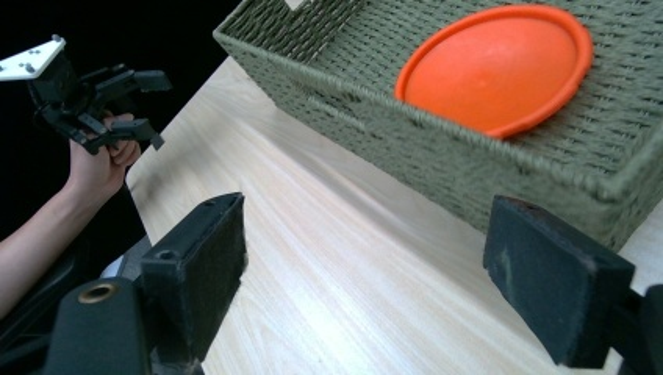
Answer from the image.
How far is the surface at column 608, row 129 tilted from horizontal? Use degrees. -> 1
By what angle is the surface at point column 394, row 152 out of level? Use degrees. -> 86
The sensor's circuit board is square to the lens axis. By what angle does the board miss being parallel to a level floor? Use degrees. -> 43
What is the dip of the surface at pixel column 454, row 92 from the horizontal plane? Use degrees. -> 6
